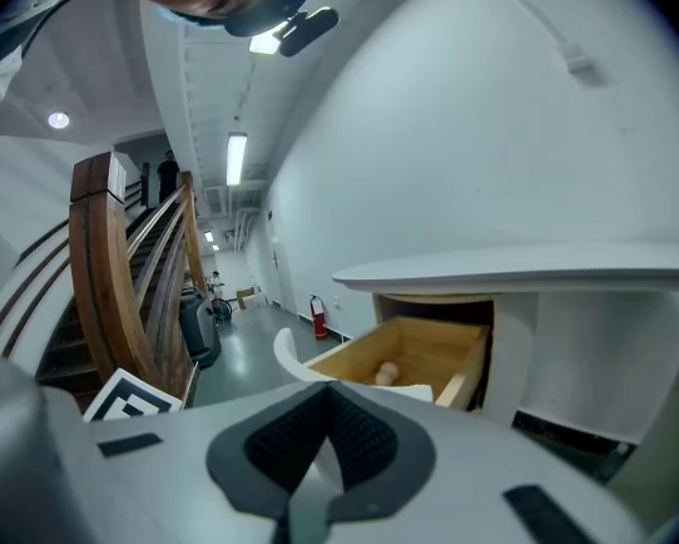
point column 323, row 329 observed depth: 1.83 m
point column 187, row 246 observed depth: 1.99 m
point column 287, row 303 observed depth: 3.14 m
point column 305, row 168 observed depth: 1.78 m
point column 312, row 250 observed depth: 1.93 m
